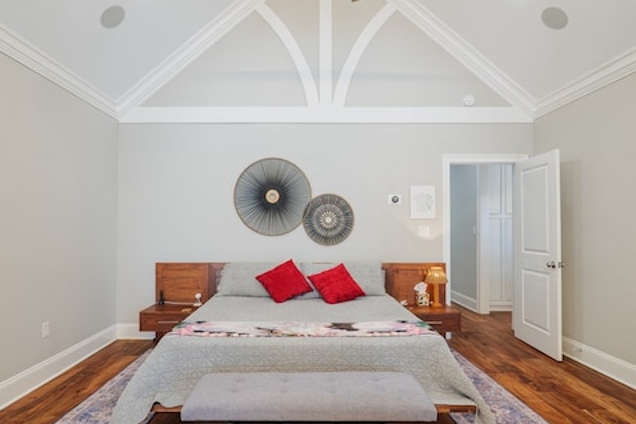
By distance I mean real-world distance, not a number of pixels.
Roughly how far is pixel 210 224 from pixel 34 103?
77.3 inches

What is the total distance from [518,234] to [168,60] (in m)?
4.40

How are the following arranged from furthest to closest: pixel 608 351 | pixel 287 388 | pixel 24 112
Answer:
pixel 608 351 → pixel 24 112 → pixel 287 388

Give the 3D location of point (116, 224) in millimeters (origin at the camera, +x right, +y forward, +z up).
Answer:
(-2329, 4125, -149)

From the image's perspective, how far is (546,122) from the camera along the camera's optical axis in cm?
423

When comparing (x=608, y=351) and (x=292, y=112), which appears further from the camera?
(x=292, y=112)

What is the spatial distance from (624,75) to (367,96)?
7.54 ft

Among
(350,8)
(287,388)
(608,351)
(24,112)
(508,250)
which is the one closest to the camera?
(287,388)

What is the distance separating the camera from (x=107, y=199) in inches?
155

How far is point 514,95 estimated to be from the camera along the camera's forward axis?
4355 millimetres

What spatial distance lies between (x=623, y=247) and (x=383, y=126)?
2522mm

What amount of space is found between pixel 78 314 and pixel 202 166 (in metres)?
1.97

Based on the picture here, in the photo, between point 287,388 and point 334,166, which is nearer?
point 287,388

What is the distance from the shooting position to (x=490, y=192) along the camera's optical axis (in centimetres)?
563

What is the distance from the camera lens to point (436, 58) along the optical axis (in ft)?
14.1

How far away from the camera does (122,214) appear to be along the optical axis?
163 inches

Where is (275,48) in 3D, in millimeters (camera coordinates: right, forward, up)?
(-492, 4180, 1838)

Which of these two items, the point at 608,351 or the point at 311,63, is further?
the point at 311,63

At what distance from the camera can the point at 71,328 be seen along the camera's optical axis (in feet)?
10.8

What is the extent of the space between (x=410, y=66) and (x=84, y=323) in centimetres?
442

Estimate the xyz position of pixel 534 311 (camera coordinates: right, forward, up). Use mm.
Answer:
(2265, 3933, -1052)

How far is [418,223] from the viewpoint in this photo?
4330 mm

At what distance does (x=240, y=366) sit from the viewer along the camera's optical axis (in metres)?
2.20
